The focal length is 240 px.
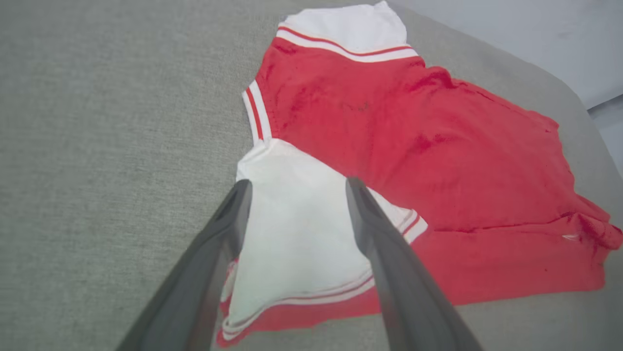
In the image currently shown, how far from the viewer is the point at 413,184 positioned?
22.0 centimetres

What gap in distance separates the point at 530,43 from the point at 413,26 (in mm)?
551

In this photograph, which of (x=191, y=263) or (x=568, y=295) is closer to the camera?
(x=191, y=263)

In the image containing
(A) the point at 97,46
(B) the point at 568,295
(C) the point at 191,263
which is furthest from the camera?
(B) the point at 568,295

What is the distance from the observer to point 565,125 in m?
0.39

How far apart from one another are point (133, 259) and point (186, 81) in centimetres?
13.5

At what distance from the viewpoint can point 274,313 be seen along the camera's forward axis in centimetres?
15.0

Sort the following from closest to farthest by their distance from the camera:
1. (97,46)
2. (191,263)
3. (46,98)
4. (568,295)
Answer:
(191,263) < (46,98) < (97,46) < (568,295)

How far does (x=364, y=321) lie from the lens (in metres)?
0.18

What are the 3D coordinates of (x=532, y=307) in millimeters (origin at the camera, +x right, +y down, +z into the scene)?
(233, 148, 234)

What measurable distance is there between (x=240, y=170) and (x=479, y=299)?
0.24m

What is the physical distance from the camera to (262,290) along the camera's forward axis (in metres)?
0.15

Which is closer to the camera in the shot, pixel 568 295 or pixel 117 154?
pixel 117 154

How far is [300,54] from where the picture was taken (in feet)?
0.74

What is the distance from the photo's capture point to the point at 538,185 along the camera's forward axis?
0.28 metres

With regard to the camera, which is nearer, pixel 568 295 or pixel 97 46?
pixel 97 46

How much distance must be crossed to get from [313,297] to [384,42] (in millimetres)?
266

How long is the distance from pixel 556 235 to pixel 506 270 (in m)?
0.10

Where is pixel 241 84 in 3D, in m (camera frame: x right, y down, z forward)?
(-0.060, -0.071, 0.206)

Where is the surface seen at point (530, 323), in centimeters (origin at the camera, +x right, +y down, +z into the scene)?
(22.5, 16.2, 22.8)

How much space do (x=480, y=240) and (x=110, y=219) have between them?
0.30m

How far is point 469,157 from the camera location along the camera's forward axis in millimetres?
259

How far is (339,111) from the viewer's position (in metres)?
0.21
